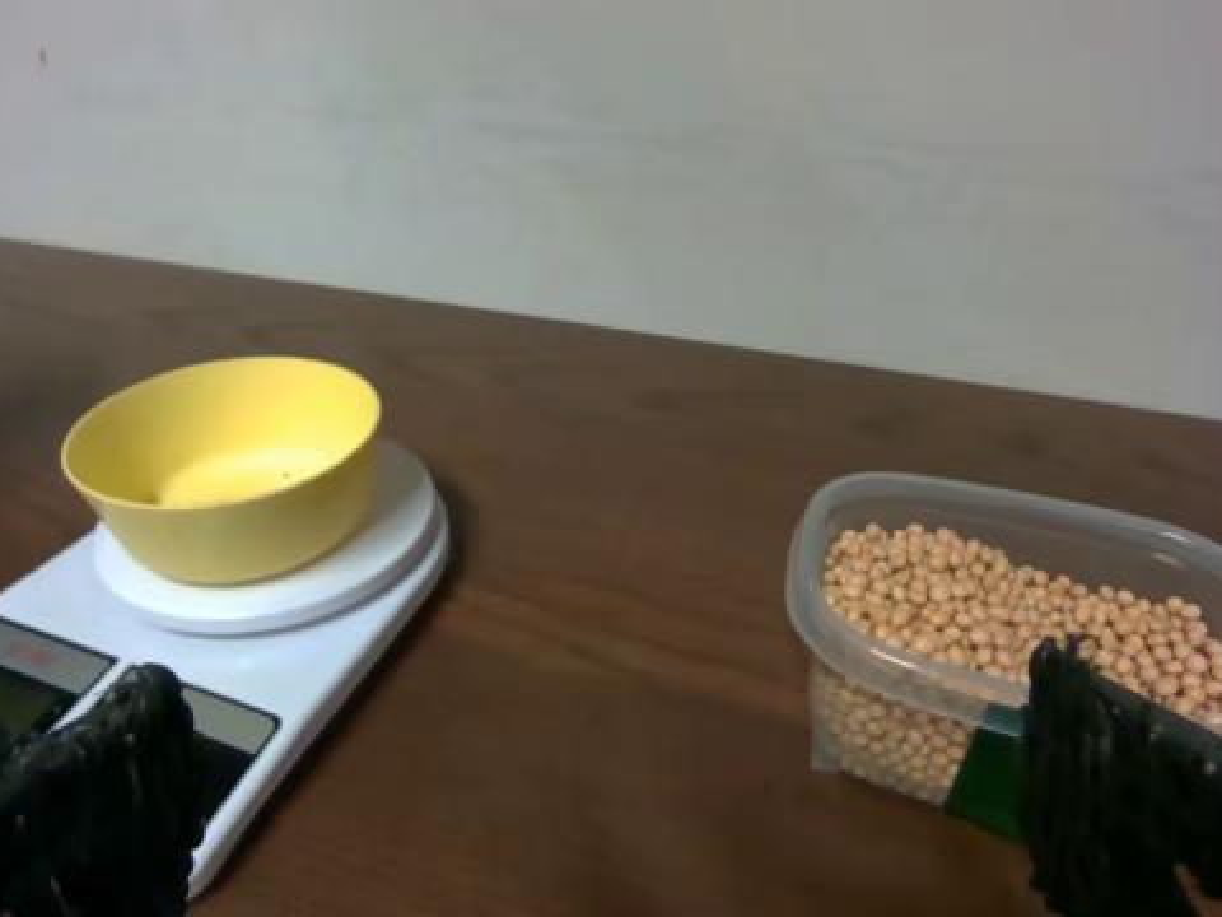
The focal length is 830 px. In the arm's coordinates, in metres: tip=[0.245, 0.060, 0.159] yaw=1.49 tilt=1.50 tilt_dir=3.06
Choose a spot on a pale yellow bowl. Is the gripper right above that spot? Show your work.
Pale yellow bowl: pixel (225, 459)
Spot straight below the gripper: below the picture
Offset right in the picture ≈ -0.165 m
Offset up in the picture ≈ 0.255 m
Picture right, in the arm's axes = (cos(yaw), sin(yaw)) = (cos(1.49), sin(1.49)) = (0.081, 0.997)
Picture up, in the arm's axes = (-sin(yaw), cos(yaw)) = (-0.997, 0.081)
Move = offset right × picture right + offset up × picture up = -0.165 × (0.081, 0.997) + 0.255 × (-0.997, 0.081) = (-0.268, -0.144) m
Target = tip + move = (0.245, 0.060) + (-0.268, -0.144) = (-0.023, -0.084) m
Distance to move = √((-0.268)² + (-0.144)²) = 0.304 m
Lined up (within 0.02 m)? 0.304 ≥ 0.02, so no
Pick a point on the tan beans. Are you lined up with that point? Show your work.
Tan beans: pixel (1009, 612)
Spot straight below the gripper: below the picture
Offset right in the picture ≈ 0.142 m
Offset up in the picture ≈ 0.154 m
Picture right, in the arm's axes = (cos(yaw), sin(yaw)) = (cos(1.49), sin(1.49)) = (0.081, 0.997)
Picture up, in the arm's axes = (-sin(yaw), cos(yaw)) = (-0.997, 0.081)
Move = offset right × picture right + offset up × picture up = 0.142 × (0.081, 0.997) + 0.154 × (-0.997, 0.081) = (-0.142, 0.154) m
Target = tip + move = (0.245, 0.060) + (-0.142, 0.154) = (0.103, 0.214) m
Distance to move = √((-0.142)² + 0.154²) = 0.209 m
Lined up (within 0.02 m)? 0.209 ≥ 0.02, so no
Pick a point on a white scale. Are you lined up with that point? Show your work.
White scale: pixel (29, 701)
Spot straight below the gripper: below the picture
Offset right in the picture ≈ -0.198 m
Offset up in the picture ≈ 0.144 m
Picture right, in the arm's axes = (cos(yaw), sin(yaw)) = (cos(1.49), sin(1.49)) = (0.081, 0.997)
Picture up, in the arm's axes = (-sin(yaw), cos(yaw)) = (-0.997, 0.081)
Move = offset right × picture right + offset up × picture up = -0.198 × (0.081, 0.997) + 0.144 × (-0.997, 0.081) = (-0.160, -0.186) m
Target = tip + move = (0.245, 0.060) + (-0.160, -0.186) = (0.085, -0.126) m
Distance to move = √((-0.160)² + (-0.186)²) = 0.245 m
Lined up (within 0.02 m)? 0.245 ≥ 0.02, so no
